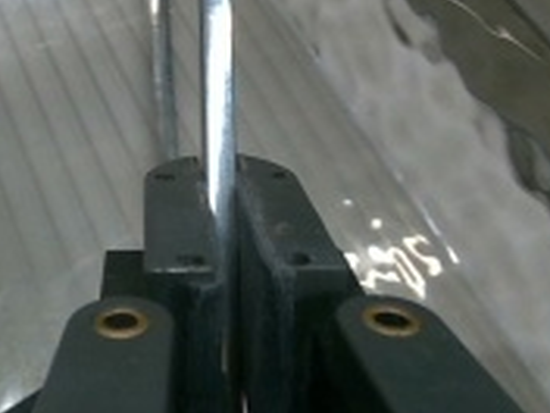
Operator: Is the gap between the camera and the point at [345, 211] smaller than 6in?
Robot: No.
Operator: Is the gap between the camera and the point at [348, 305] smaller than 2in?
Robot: No.
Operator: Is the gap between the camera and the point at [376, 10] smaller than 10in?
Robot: Yes.
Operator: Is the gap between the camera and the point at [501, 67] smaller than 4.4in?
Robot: No.
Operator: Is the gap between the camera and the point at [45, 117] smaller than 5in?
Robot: No.
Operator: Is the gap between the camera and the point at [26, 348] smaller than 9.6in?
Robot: Yes.
